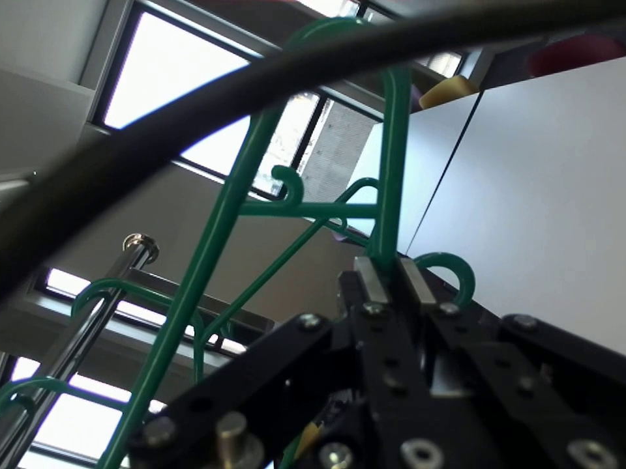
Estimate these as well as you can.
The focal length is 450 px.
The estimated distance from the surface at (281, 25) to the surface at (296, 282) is 2.05 m.
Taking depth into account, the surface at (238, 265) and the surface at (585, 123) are 2.88 m apart.
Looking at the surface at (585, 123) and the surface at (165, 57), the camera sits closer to the surface at (585, 123).
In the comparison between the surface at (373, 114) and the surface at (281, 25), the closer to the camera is the surface at (281, 25).
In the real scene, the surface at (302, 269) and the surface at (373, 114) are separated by 1.48 m, point to point.
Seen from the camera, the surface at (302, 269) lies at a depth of 3.80 m.
